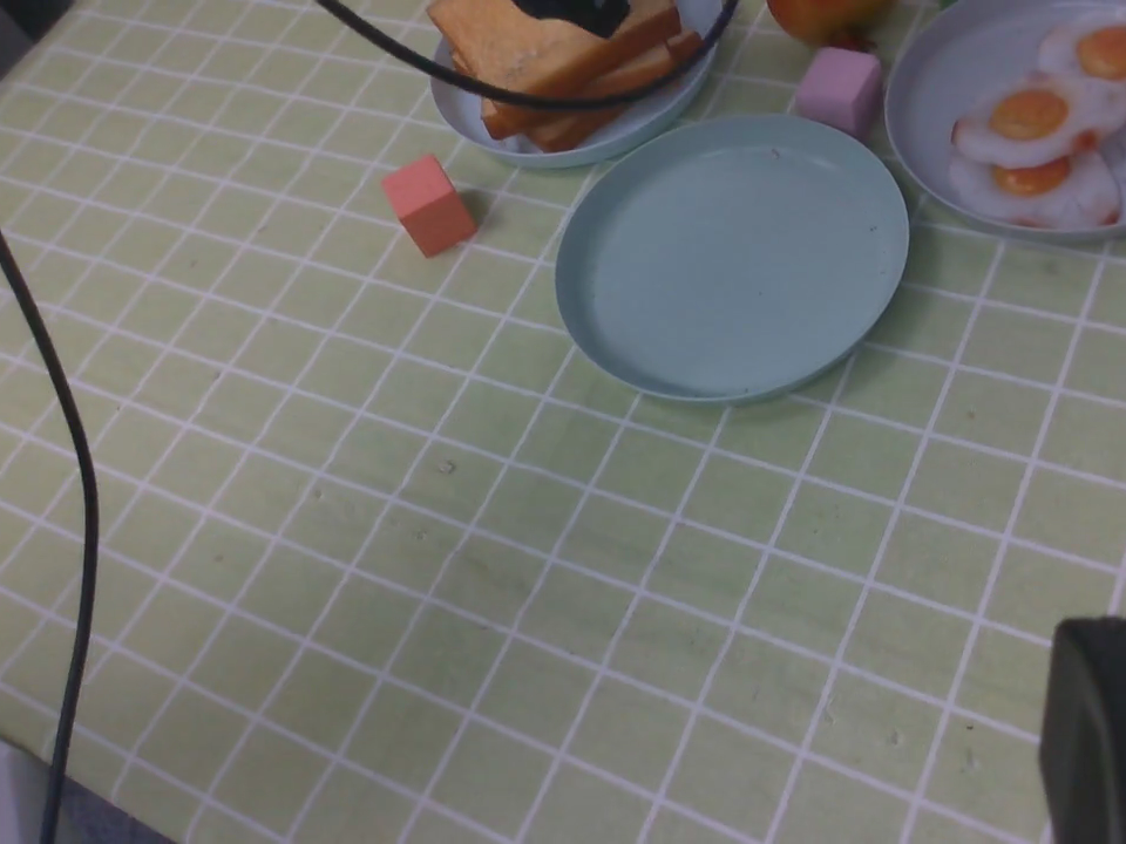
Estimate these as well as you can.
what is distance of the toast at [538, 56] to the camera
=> The toast at [538, 56] sits about 613 mm away.
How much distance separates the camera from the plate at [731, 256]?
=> It's roughly 570 mm from the lens.
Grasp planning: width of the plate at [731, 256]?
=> Around 185 mm across.
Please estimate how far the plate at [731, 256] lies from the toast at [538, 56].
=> Estimated: 169 mm.
